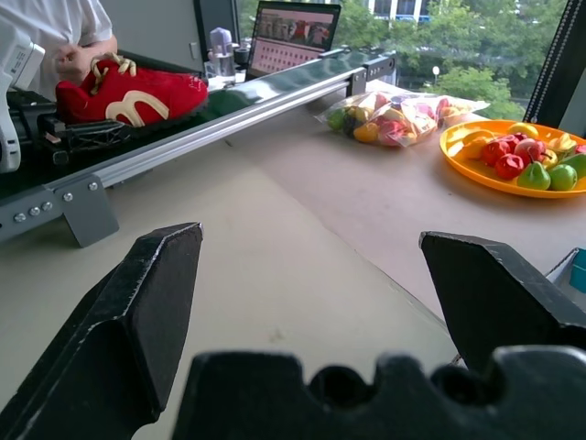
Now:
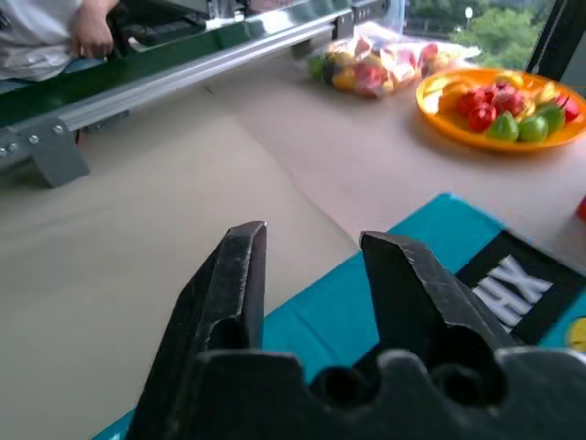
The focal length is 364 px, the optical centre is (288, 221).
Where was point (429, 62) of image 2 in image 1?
[444, 115]
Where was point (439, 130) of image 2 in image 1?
[469, 179]
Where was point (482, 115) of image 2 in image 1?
[510, 163]
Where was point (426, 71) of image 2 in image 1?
[441, 123]
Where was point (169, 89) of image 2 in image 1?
[203, 143]
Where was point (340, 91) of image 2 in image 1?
[361, 142]
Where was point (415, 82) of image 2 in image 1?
[432, 134]
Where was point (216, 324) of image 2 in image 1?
on the gripper
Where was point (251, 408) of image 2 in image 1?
on the gripper
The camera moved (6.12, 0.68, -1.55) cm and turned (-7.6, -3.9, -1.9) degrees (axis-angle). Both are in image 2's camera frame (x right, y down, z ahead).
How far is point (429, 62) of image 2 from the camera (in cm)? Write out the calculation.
In image 1: (444, 115)
Lens distortion: small
Without the rotation = (444, 115) rotated by (7.6, 3.9, 1.9) degrees = (488, 62)
Parallax in x = 488 - 429 = 59 px
Pixels from centre = 488 - 288 = 200 px
Depth = (focal length * move right - pixels from centre * move ahead) / parallax = (364 * 6.12 - 200 * (-1.55)) / 59 = (2227.68 - (-310)) / 59 = 2537.68 / 59 = 43.0 cm
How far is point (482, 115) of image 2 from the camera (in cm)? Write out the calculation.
In image 1: (510, 163)
Lens distortion: small
Without the rotation = (510, 163) rotated by (7.6, 3.9, 1.9) degrees = (556, 117)
Parallax in x = 556 - 482 = 74 px
Pixels from centre = 556 - 288 = 268 px
Depth = (focal length * move right - pixels from centre * move ahead) / parallax = (364 * 6.12 - 268 * (-1.55)) / 74 = (2227.68 - (-415.4)) / 74 = 2643.08 / 74 = 35.7 cm
